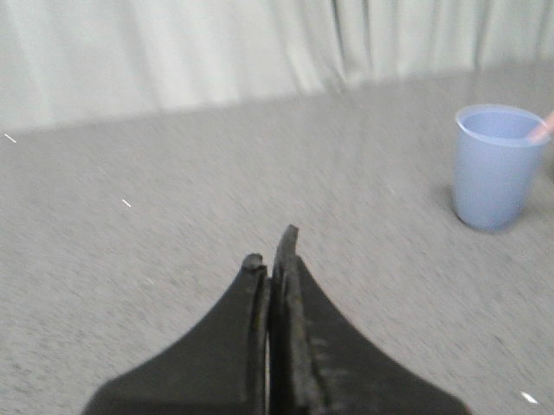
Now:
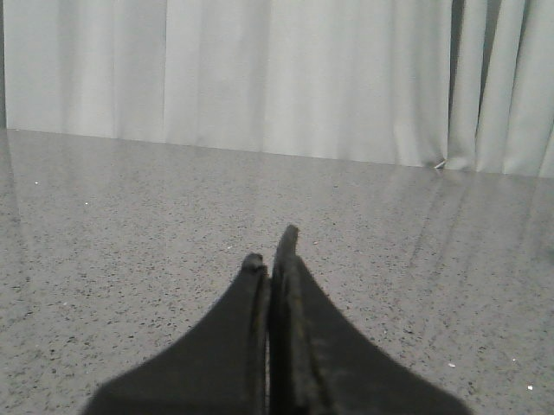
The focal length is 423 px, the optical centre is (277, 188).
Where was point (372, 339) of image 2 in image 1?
hidden
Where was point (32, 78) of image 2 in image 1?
out of view
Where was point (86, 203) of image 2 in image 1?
out of view
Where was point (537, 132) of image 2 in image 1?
[424, 30]
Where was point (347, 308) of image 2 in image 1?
hidden
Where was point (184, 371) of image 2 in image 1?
on the gripper
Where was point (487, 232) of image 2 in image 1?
[381, 173]
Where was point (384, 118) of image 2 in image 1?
[276, 48]
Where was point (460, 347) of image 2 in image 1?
hidden
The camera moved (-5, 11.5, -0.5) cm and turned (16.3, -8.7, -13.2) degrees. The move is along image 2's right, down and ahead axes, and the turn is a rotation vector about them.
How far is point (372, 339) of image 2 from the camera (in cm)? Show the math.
In image 1: hidden, so can't triangulate
Depth ≈ 28.1 cm
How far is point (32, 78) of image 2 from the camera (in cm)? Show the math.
In image 1: out of view, so can't triangulate
Depth ≈ 74.9 cm
